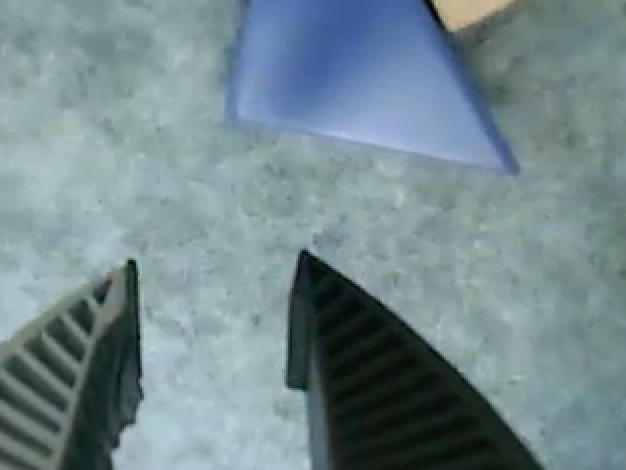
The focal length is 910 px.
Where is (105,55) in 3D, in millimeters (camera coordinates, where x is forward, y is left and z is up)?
(129, 30, 26)

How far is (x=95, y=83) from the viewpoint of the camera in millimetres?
132

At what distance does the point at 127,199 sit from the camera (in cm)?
14.6

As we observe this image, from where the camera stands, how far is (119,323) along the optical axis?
0.362 feet

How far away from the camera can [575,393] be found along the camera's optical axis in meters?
0.198

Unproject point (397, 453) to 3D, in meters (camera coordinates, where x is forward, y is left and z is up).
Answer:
(0.093, -0.008, -0.021)

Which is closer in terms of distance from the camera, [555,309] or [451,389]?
[451,389]

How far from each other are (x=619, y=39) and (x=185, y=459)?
0.113m

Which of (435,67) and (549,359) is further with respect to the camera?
(549,359)

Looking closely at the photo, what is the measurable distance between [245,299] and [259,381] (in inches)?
0.82

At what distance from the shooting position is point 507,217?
166mm

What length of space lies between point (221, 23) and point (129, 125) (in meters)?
0.022

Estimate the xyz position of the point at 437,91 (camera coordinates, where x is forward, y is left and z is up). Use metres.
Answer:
(0.141, -0.019, 0.022)

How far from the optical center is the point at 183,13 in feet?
0.420

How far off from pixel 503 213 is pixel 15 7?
9.1 cm

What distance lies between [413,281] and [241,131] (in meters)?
0.047

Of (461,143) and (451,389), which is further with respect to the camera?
(461,143)

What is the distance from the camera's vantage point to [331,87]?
137mm

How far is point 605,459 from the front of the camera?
213 mm

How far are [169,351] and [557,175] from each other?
7.5 centimetres

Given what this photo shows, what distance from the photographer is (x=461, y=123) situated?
0.146 m
